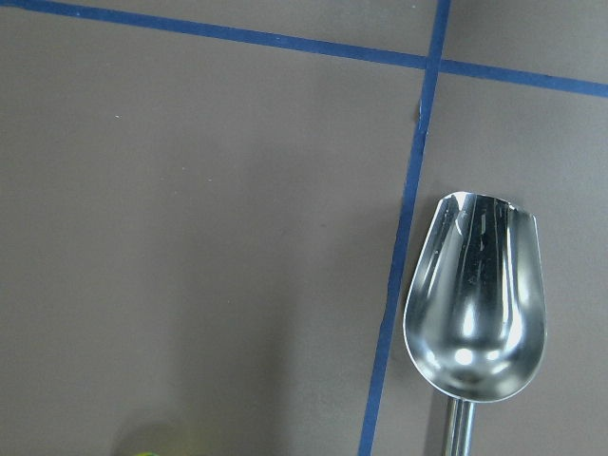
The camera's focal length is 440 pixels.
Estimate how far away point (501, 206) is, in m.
0.323
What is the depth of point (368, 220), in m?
0.343
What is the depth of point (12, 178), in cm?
35.8
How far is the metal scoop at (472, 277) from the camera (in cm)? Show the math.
True span: about 14.9 cm
Edges: (469, 192), (477, 402)
Apparent span = sqrt((477 - 469)^2 + (402 - 192)^2) = 210 px
Depth = focal length * true span / apparent span = 440 * 14.9 / 210 = 31.2 cm
